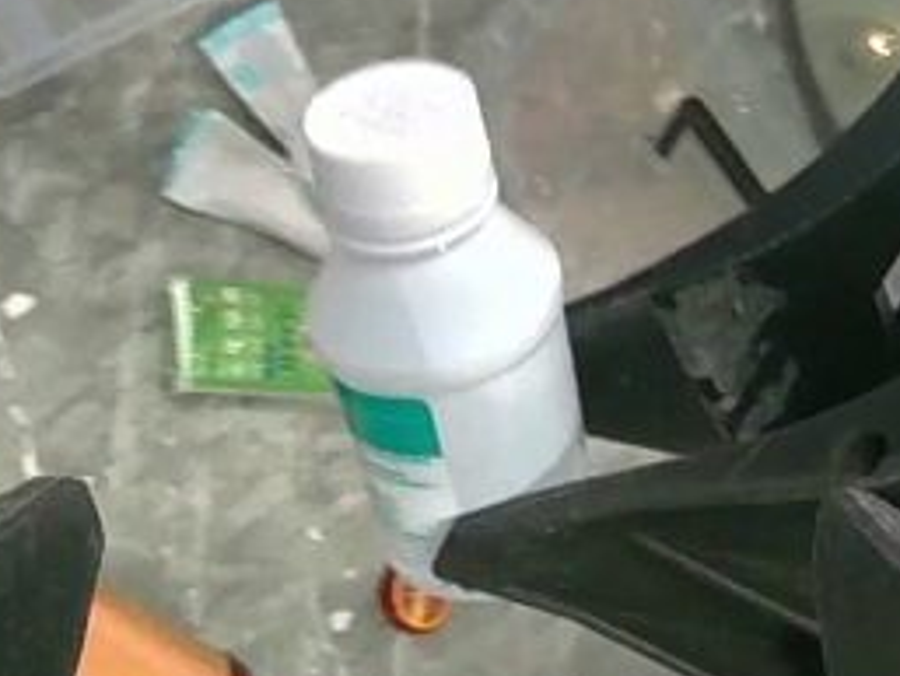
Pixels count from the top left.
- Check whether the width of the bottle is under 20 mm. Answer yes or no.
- no
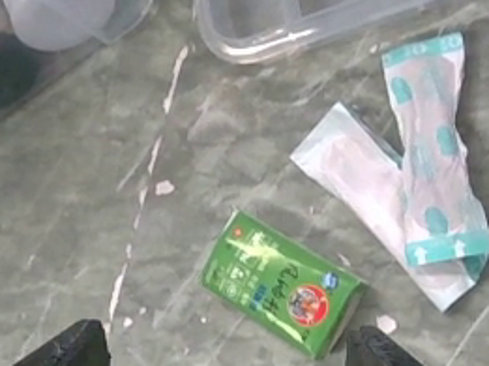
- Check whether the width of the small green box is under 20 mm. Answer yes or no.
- no
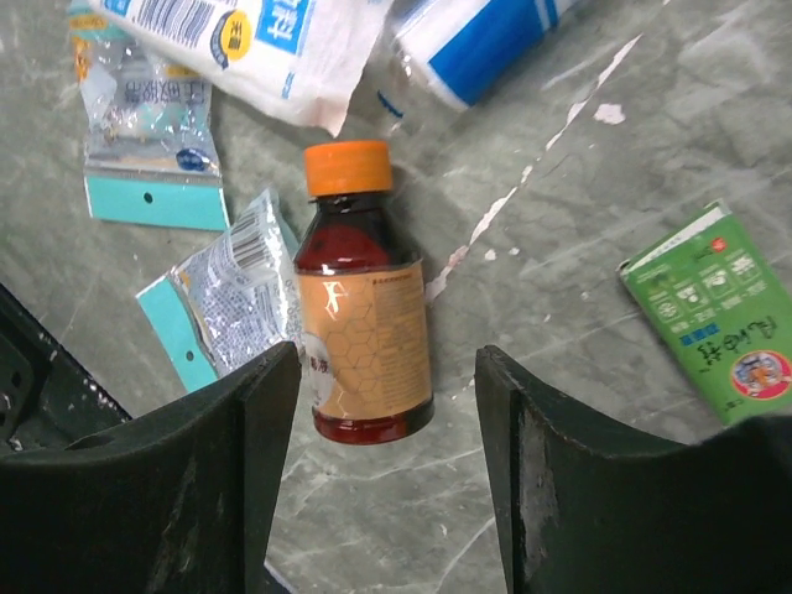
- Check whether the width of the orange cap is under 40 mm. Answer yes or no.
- yes
